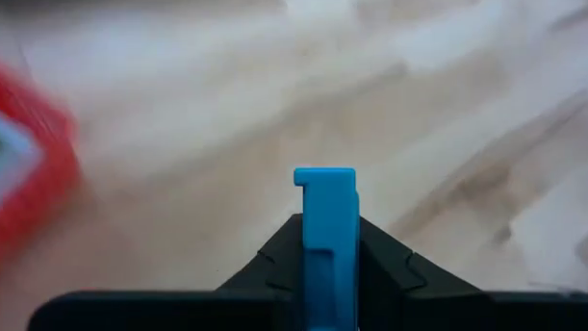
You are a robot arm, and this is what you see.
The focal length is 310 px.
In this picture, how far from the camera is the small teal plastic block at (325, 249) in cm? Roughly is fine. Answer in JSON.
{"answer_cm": 8}
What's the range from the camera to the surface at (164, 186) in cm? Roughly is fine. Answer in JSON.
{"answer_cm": 18}
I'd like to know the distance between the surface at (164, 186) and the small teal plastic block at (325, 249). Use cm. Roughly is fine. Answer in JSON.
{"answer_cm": 13}
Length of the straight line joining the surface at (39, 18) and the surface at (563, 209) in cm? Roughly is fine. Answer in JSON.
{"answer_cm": 39}
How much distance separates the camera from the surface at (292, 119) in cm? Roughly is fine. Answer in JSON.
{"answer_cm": 21}
